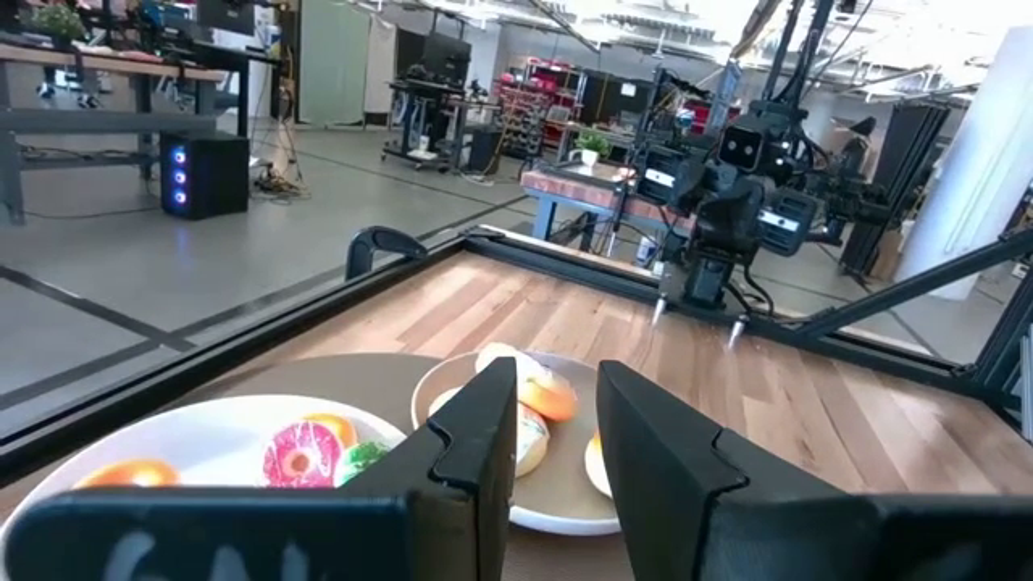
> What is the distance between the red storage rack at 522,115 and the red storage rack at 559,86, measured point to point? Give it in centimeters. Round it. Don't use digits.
Fifty centimetres
